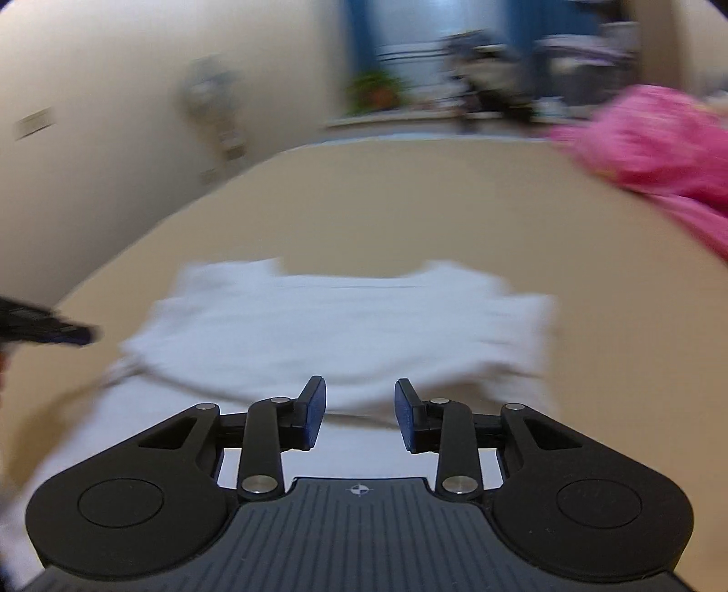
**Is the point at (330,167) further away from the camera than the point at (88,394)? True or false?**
True.

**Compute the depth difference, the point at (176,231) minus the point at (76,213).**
-34.8cm.

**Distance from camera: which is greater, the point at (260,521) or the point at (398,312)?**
The point at (398,312).

